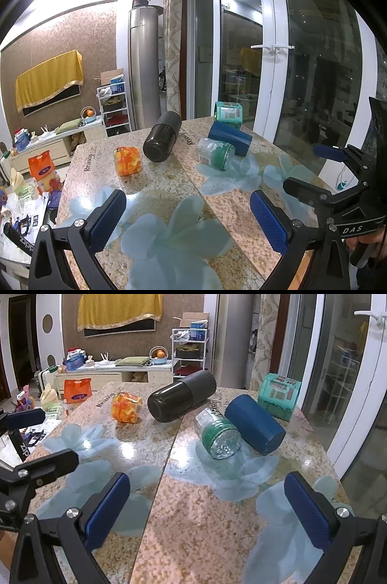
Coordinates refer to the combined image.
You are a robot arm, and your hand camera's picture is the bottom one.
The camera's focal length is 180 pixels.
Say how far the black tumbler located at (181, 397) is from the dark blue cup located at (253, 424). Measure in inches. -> Roughly 6.6 inches.
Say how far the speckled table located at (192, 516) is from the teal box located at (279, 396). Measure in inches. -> Roughly 12.5 inches.
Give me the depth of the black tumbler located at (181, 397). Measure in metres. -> Roughly 0.402 metres.
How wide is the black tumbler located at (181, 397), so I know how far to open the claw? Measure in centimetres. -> Roughly 7.7 centimetres.
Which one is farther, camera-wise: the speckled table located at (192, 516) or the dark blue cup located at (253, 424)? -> The dark blue cup.
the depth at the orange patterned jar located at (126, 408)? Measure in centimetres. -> Roughly 36.2 centimetres.
